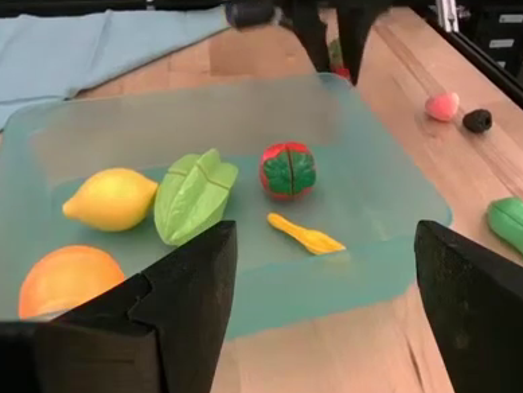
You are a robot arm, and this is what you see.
Sliding the yellow lemon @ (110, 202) over to the orange fruit @ (77, 272) would move it in the image in this vertical direction: down.
For it to be horizontally centred in the picture, the orange fruit @ (77, 272) would have to travel to the right.
